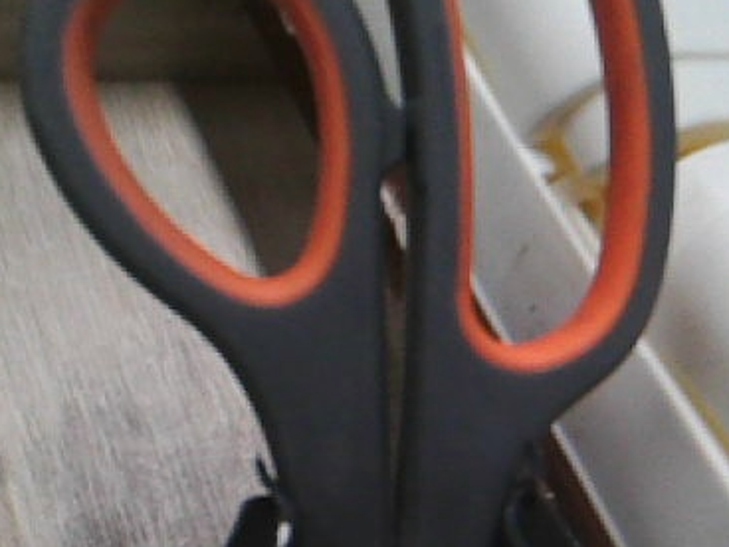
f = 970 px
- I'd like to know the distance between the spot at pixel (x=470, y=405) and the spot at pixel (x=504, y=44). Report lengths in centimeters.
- About 9.3 cm.
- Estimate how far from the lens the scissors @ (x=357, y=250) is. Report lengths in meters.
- The depth is 0.101 m.
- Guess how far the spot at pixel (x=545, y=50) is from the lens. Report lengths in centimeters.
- About 16.9 cm from the camera.
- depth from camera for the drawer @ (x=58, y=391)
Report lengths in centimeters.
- 22.4 cm from the camera.
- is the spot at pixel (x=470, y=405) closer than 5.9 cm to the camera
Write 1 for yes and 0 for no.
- 0
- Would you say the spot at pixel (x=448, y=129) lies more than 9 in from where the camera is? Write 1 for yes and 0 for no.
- 0
